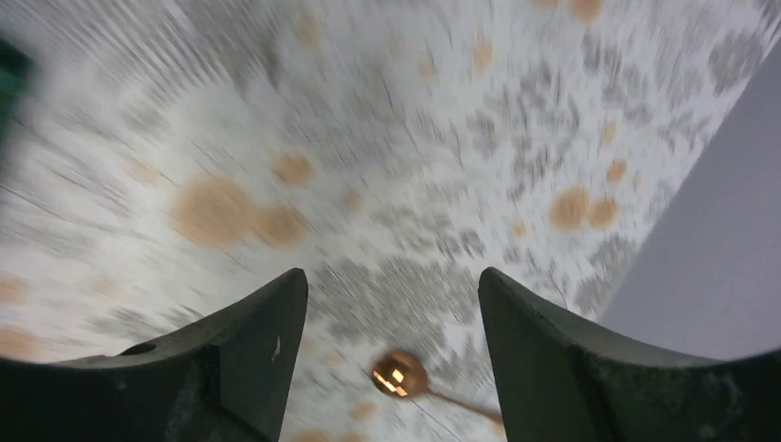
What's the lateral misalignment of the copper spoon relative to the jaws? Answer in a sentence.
It comes to 0.006 meters right.

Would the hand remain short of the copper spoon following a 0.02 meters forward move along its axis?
yep

